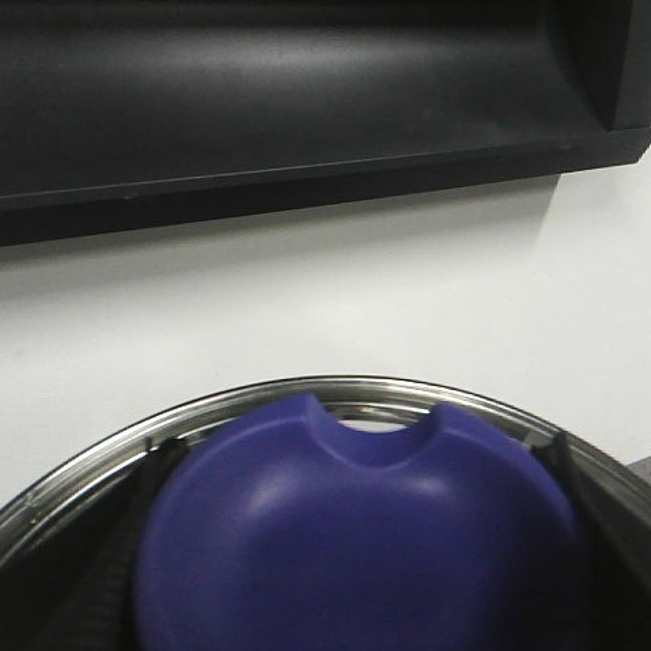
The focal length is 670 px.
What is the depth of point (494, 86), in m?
0.376
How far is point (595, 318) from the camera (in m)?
0.539
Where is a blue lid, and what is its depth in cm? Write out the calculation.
Location: (306, 533)
Edge pixels: (147, 523), (578, 523)
Size in the image = 578 − 147 = 431 px
Actual size ≈ 5.2 cm
Depth = focal length × actual size ÷ size in the image = 670 × 5.2 ÷ 431 = 8.1 cm
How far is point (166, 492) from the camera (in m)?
0.084
